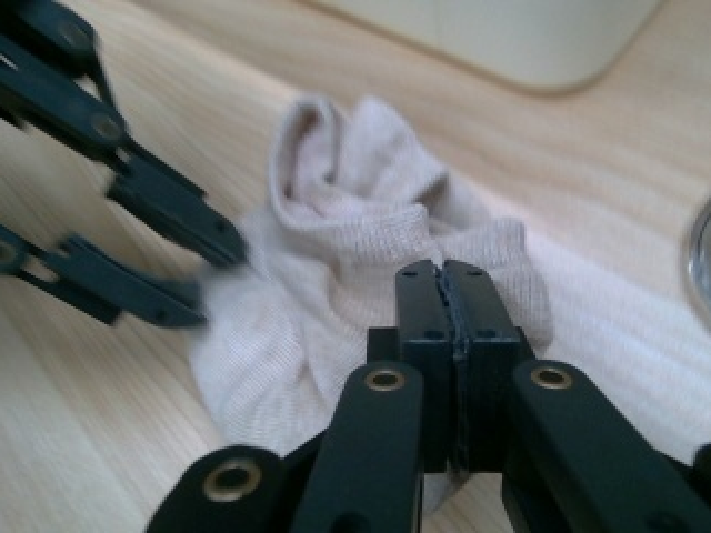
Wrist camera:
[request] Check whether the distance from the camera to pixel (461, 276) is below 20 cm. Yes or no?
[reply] yes
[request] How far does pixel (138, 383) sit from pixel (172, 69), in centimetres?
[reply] 14.1 cm
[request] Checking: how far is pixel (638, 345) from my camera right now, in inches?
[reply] 4.8 in
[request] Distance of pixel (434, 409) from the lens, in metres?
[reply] 0.073 m
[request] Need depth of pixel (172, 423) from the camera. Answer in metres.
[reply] 0.141 m
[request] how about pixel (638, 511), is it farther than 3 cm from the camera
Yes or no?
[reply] yes
